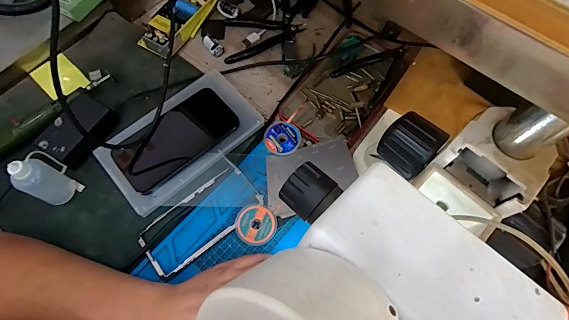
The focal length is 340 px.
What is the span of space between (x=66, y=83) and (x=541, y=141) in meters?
0.533

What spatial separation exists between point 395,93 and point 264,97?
175 mm

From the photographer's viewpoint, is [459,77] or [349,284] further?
[459,77]

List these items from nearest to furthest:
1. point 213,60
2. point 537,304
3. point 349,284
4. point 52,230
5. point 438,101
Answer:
point 349,284 < point 537,304 < point 52,230 < point 438,101 < point 213,60

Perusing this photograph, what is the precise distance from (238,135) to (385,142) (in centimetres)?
19.5

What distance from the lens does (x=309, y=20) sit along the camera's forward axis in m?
0.511

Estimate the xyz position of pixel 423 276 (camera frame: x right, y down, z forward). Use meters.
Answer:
(0.058, 0.049, 0.142)

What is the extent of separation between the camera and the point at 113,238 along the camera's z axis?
382 mm

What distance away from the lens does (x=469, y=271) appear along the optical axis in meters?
0.152

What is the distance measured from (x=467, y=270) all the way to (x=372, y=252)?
1.90 inches

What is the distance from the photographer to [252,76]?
1.574 ft

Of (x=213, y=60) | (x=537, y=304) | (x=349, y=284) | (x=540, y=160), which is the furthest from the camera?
(x=213, y=60)

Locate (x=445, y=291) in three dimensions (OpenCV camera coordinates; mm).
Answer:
(67, 55, 141)

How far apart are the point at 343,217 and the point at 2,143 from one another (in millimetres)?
457

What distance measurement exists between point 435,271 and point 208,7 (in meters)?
0.484

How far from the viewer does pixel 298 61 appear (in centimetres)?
48.4

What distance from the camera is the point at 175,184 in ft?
1.300

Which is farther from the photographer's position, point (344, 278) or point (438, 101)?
point (438, 101)

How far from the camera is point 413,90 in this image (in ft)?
1.454

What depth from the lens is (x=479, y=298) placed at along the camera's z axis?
0.470 ft

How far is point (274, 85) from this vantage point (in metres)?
0.477

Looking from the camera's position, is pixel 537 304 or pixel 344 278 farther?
pixel 537 304

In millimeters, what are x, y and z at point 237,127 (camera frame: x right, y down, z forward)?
(-59, -40, 422)
